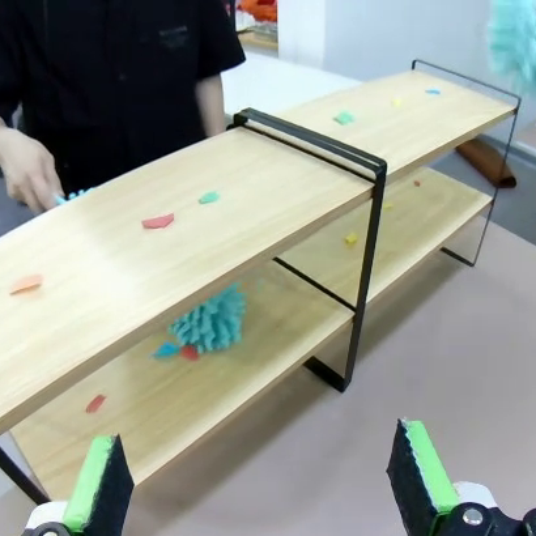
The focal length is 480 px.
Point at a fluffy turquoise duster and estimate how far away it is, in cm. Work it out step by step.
Position in the image: (209, 327)
Endpoints: (183, 345), (245, 306)
Apparent span = sqrt((245 - 183)**2 + (345 - 306)**2) = 73 px
True span ~ 8.3 cm
Distance from the camera = focal length * true span / apparent span = 480 * 8.3 / 73 = 54.6 cm
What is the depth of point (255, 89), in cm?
156.5
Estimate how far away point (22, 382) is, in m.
0.285
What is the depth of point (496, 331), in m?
0.752
